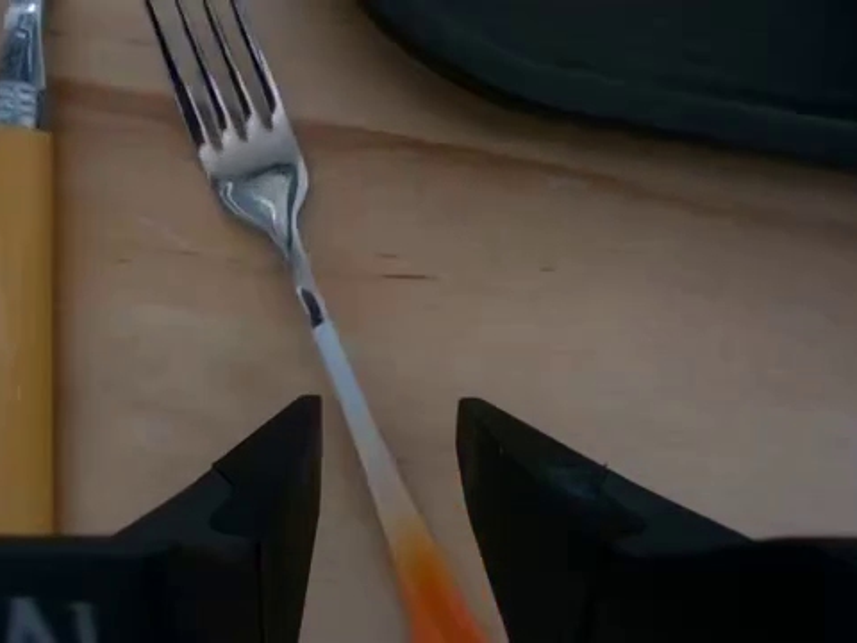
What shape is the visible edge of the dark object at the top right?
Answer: Its visible edge is smoothly curved, like a rounded rim.
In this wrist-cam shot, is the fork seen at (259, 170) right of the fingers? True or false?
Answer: false
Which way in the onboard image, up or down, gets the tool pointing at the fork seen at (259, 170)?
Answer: up
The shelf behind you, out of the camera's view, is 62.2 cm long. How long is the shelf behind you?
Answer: The shelf behind you is 62.2 cm long.
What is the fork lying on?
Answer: The fork is lying on a wooden surface.
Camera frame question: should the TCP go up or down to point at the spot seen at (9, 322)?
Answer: up
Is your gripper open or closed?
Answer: It is open.
